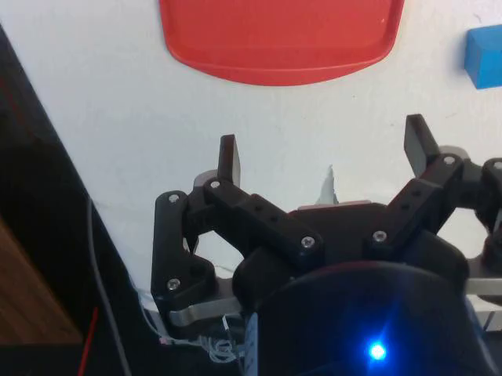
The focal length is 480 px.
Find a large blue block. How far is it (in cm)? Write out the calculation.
Position in the image: (485, 56)
Edge pixels: (482, 27), (482, 88)
Size in the image = 88 - 27 = 61 px
Actual size ≈ 6.7 cm
Distance = focal length × actual size / size in the image = 480 × 6.7 / 61 = 52.7 cm
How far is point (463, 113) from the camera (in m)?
0.621
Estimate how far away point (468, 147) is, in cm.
66.1
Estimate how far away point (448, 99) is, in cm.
60.7
